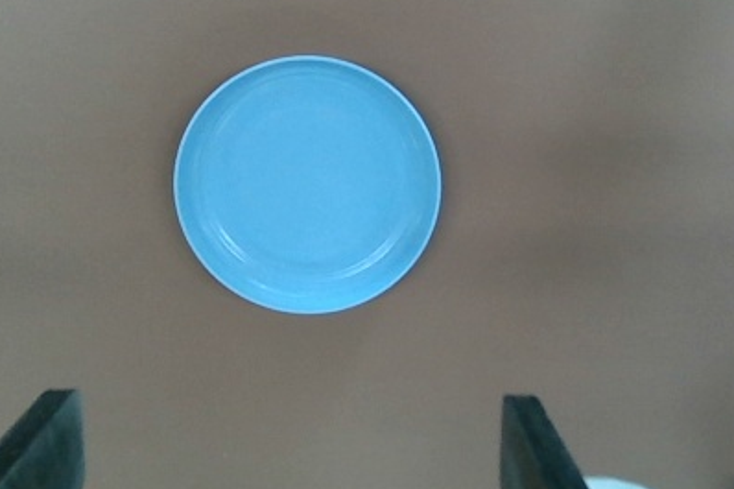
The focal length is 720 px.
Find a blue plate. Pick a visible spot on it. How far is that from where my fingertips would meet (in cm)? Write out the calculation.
Where the fingertips would meet: pixel (298, 412), depth ≈ 16.4 cm
Blue plate: pixel (307, 178), depth ≈ 54.8 cm
Ahead = object depth − fingertip depth = 54.8 − 16.4 = 38.4 cm
Right of the fingertips ≈ -1.9 cm
Down from the fingertips ≈ -4.0 cm
Total distance = √(ahead² + right² + down²) = √(38.4² + (-1.9)² + (-4.0)²) = 38.7 cm
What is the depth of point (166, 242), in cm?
56.6
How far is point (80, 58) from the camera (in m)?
0.537
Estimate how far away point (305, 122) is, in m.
0.539
